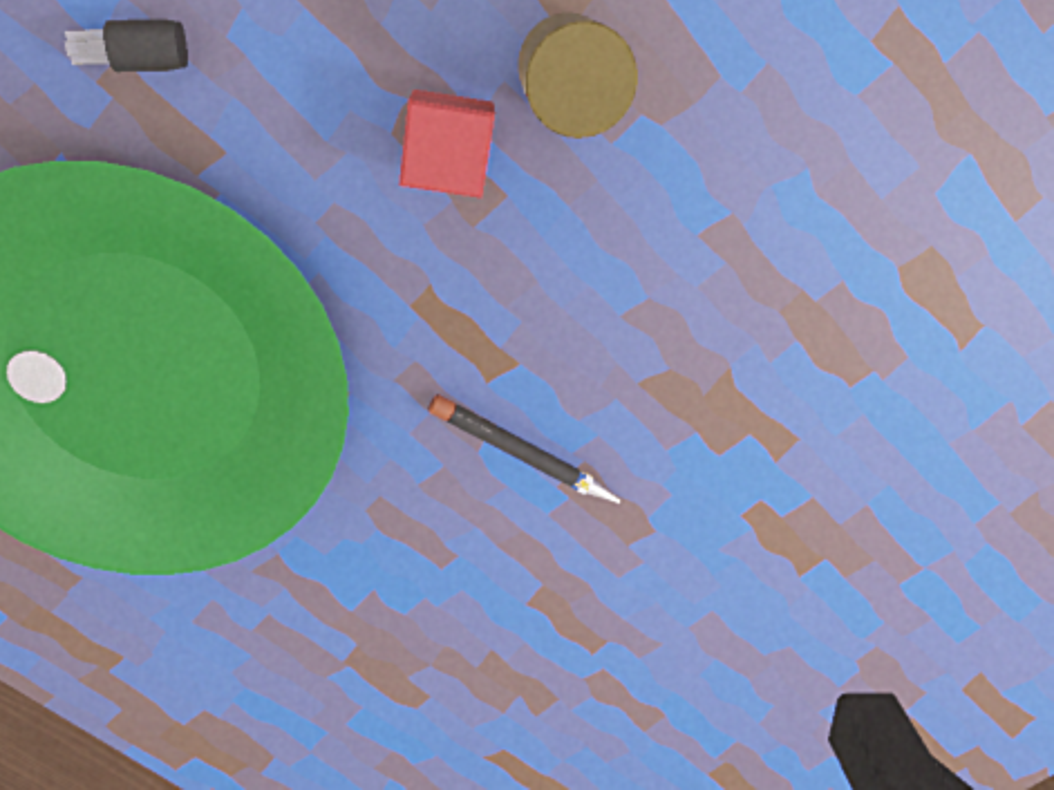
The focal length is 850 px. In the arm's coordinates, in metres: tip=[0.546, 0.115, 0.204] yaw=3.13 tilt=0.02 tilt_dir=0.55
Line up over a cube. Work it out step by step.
Cube: pixel (446, 144)
Spot straight below the gripper: (446, 180)
Gap right in the picture ≈ 0.001 m
Gap up in the picture ≈ 0.013 m
Picture right, in the arm's axes = (cos(yaw), sin(yaw)) = (cos(3.13), sin(3.13)) = (-1.000, 0.012)
Picture up, in the arm's axes = (-sin(yaw), cos(yaw)) = (-0.012, -1.000)
Move = gap right × picture right + gap up × picture up = 0.001 × (-1.000, 0.012) + 0.013 × (-0.012, -1.000) = (-0.001, -0.013) m
New position = tip + move = (0.546, 0.115) + (-0.001, -0.013) = (0.545, 0.102) m
Distance to move = √((-0.001)² + (-0.013)²) = 0.013 m
Lined up already (within 0.02 m)? 0.013 < 0.02, so yes
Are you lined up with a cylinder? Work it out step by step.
Cylinder: pixel (576, 74)
Spot straight below the gripper: (446, 180)
Gap right in the picture ≈ 0.045 m
Gap up in the picture ≈ 0.040 m
Picture right, in the arm's axes = (cos(yaw), sin(yaw)) = (cos(3.13), sin(3.13)) = (-1.000, 0.012)
Picture up, in the arm's axes = (-sin(yaw), cos(yaw)) = (-0.012, -1.000)
Move = gap right × picture right + gap up × picture up = 0.045 × (-1.000, 0.012) + 0.040 × (-0.012, -1.000) = (-0.045, -0.039) m
New position = tip + move = (0.546, 0.115) + (-0.045, -0.039) = (0.501, 0.076) m
Distance to move = √((-0.045)² + (-0.039)²) = 0.060 m
Lined up (within 0.02 m)? 0.060 ≥ 0.02, so no
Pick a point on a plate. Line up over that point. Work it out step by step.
Plate: pixel (146, 356)
Spot straight below the gripper: (446, 180)
Gap right in the picture ≈ -0.134 m
Gap up in the picture ≈ -0.084 m
Picture right, in the arm's axes = (cos(yaw), sin(yaw)) = (cos(3.13), sin(3.13)) = (-1.000, 0.012)
Picture up, in the arm's axes = (-sin(yaw), cos(yaw)) = (-0.012, -1.000)
Move = gap right × picture right + gap up × picture up = -0.134 × (-1.000, 0.012) + (-0.084) × (-0.012, -1.000) = (0.135, 0.082) m
New position = tip + move = (0.546, 0.115) + (0.135, 0.082) = (0.681, 0.197) m
Distance to move = √(0.135² + 0.082²) = 0.158 m
Lined up already (within 0.02 m)? 0.158 ≥ 0.02, so no
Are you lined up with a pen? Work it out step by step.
Pen: pixel (515, 446)
Spot straight below the gripper: (446, 180)
Gap right in the picture ≈ 0.029 m
Gap up in the picture ≈ -0.127 m
Picture right, in the arm's axes = (cos(yaw), sin(yaw)) = (cos(3.13), sin(3.13)) = (-1.000, 0.012)
Picture up, in the arm's axes = (-sin(yaw), cos(yaw)) = (-0.012, -1.000)
Move = gap right × picture right + gap up × picture up = 0.029 × (-1.000, 0.012) + (-0.127) × (-0.012, -1.000) = (-0.027, 0.127) m
New position = tip + move = (0.546, 0.115) + (-0.027, 0.127) = (0.519, 0.242) m
Distance to move = √((-0.027)² + 0.127²) = 0.130 m
Lined up (within 0.02 m)? 0.130 ≥ 0.02, so no
